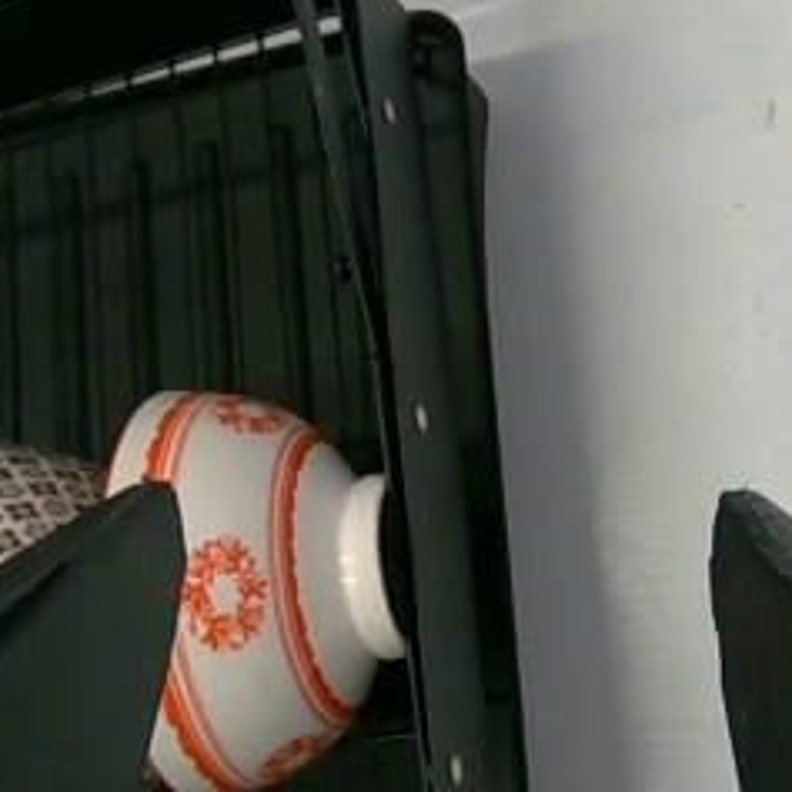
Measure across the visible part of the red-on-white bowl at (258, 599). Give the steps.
Real size: about 10.2 cm
Edge pixels: (230, 394), (291, 777)
Size in the image = sqrt((291 - 230)^2 + (777 - 394)^2) = 388 px
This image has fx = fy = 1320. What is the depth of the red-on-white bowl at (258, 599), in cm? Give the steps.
Depth = focal length * real size / size in the image = 1320 * 10.2 / 388 = 34.7 cm
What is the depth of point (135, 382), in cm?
47.4
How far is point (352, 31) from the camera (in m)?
0.392
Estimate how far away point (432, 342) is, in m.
0.393
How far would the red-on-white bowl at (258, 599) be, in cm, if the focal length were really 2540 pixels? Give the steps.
Depth = focal length * real size / size in the image = 2540 * 10.2 / 388 = 66.8 cm
